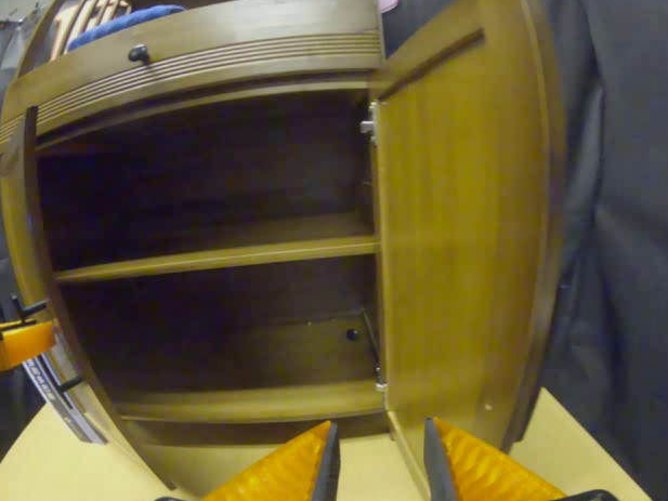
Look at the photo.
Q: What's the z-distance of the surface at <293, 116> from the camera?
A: 624 mm
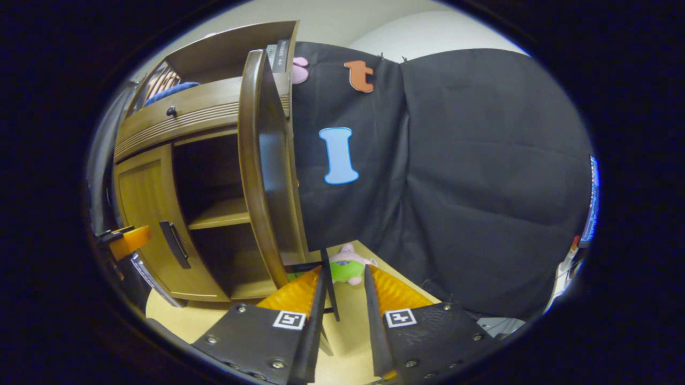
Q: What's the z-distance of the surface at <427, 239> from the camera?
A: 970 mm
